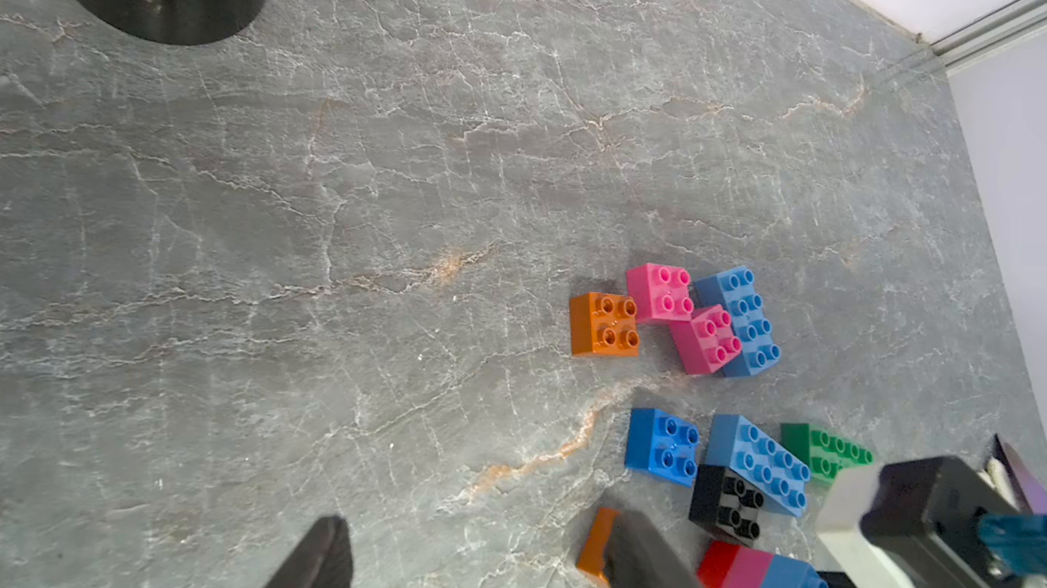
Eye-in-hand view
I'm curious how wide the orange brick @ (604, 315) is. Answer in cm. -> ~3.7cm
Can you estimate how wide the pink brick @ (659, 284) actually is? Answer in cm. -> ~3.7cm
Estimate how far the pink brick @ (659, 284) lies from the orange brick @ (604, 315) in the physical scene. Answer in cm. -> ~4.8cm
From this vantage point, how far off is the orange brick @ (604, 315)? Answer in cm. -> ~28.6cm
